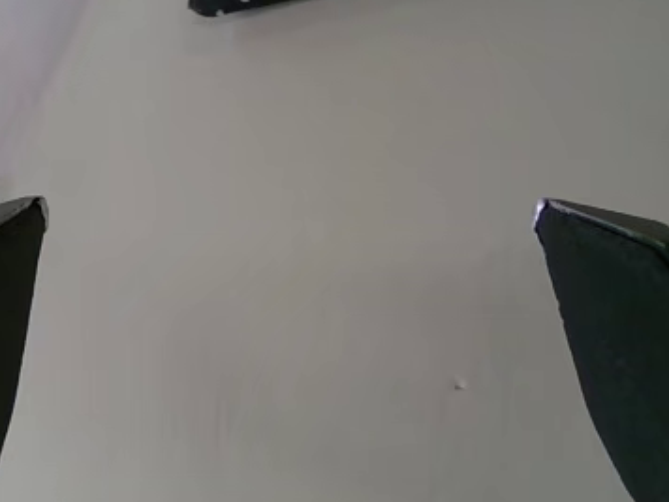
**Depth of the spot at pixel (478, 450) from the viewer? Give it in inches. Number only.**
5.5

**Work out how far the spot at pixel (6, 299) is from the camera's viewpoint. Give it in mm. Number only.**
85

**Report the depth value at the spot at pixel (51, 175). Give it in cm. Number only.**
23.2

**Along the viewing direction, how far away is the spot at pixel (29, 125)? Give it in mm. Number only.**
249

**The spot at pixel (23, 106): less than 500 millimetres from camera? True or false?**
True.

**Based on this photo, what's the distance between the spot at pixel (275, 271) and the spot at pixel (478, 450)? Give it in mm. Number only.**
62

